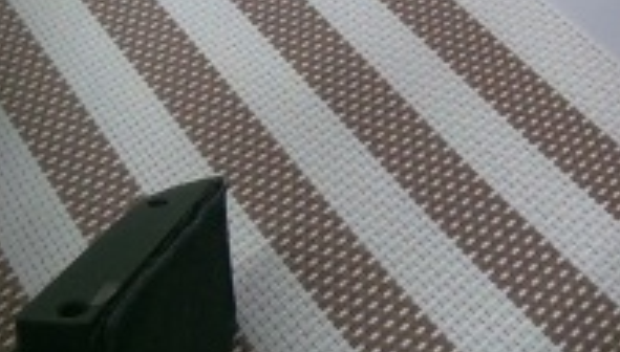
Is there a woven striped placemat in this image? Answer yes or no.
=> Yes.
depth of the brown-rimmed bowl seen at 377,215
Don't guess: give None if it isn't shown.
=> None
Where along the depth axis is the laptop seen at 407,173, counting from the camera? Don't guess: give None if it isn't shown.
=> None
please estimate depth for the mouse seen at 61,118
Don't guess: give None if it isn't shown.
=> None
